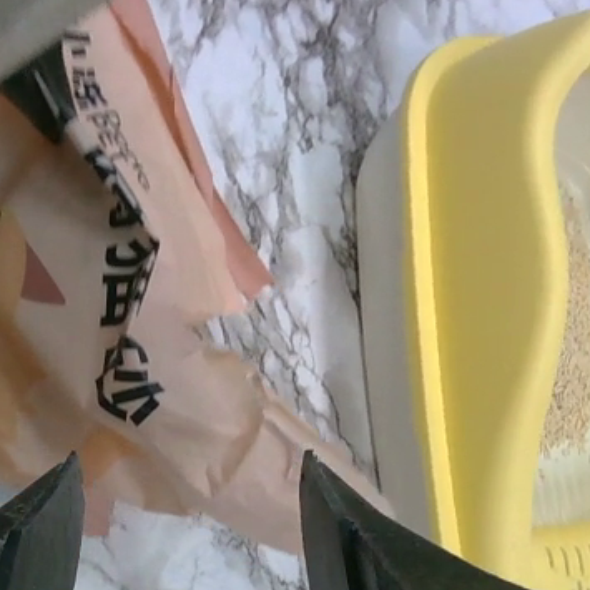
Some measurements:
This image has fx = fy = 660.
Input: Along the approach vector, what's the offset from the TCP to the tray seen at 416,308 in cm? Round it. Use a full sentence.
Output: The remaining forward travel before the fingers are even with the tray seen at 416,308 is 17 centimetres.
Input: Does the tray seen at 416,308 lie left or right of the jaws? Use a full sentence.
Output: The tray seen at 416,308 lies to the gripper's right.
